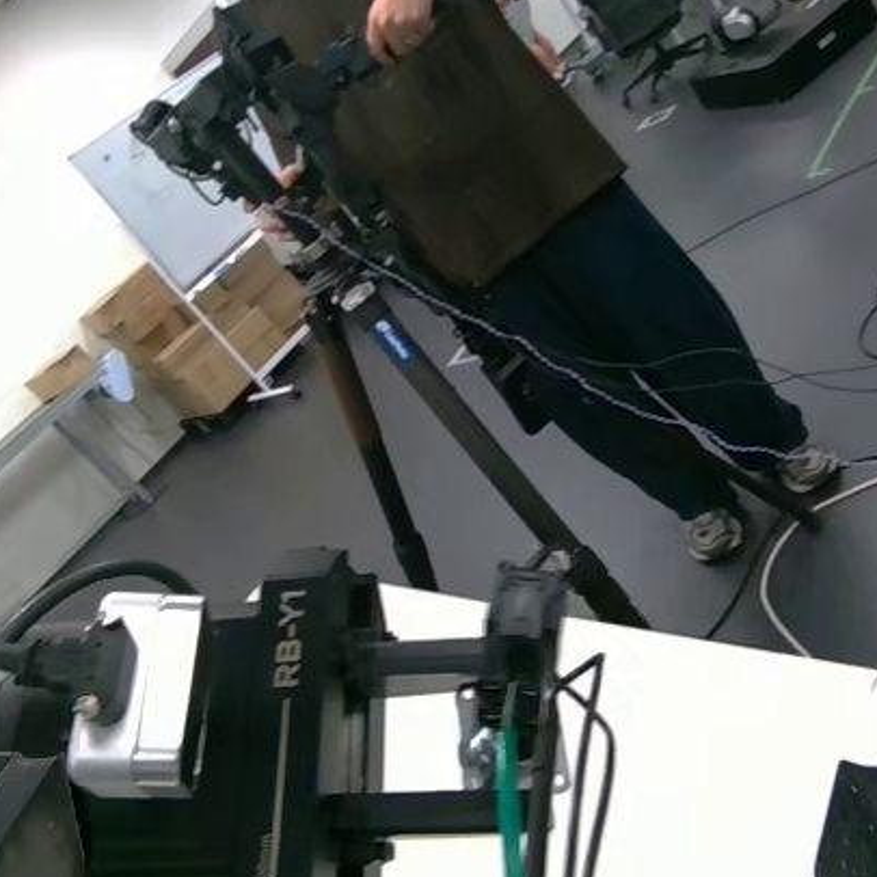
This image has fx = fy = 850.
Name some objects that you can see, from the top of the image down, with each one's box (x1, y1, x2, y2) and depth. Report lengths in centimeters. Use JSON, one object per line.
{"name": "black tripod", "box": [134, 9, 819, 626], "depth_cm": 97.9}
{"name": "whiteboard", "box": [71, 54, 276, 292], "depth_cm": 449.5}
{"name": "cardboard box", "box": [218, 240, 283, 305], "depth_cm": 478.7}
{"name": "cardboard box", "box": [82, 266, 181, 341], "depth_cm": 453.7}
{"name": "cardboard box", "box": [255, 268, 305, 335], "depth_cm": 484.1}
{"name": "cardboard box", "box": [227, 309, 287, 372], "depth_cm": 472.4}
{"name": "cardboard box", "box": [147, 326, 248, 419], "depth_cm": 454.3}
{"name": "cardboard box", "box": [26, 346, 93, 404], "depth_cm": 436.5}

